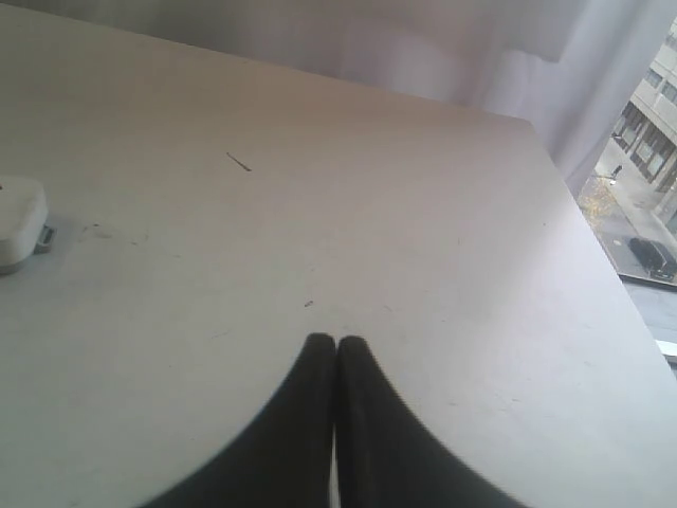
Query: Looking at this photo, is the surface at (x=500, y=289) farther from the camera than the power strip near (x=18, y=219)? True or false?
Result: true
Query: How far does the camera sit from the surface at (x=281, y=142) in meters? A rough figure will do. Tell me briefly.
Result: Roughly 0.52m from the viewpoint.
Query: At what distance from the camera does the surface at (x=518, y=170) appear in meters? A rough figure will do. Tell me briefly.
Result: It's about 0.56m away.
Query: Is the separation between the surface at (x=482, y=196) and the camera under 0.8m? True or false?
Result: true
Query: Between the surface at (x=281, y=142) and the power strip near (x=18, y=219), how far is it in meters? A rough figure will do. Tell me briefly.
Result: About 0.26m.
Query: Say the depth of the surface at (x=212, y=305). Use meters. A rough figure will do. Tell me briefly.
Result: Estimated at 0.33m.
Query: Please tell me the depth of the surface at (x=133, y=298) as seen from the camera. Use meters. A rough figure will do. Tell me briefly.
Result: About 0.32m.
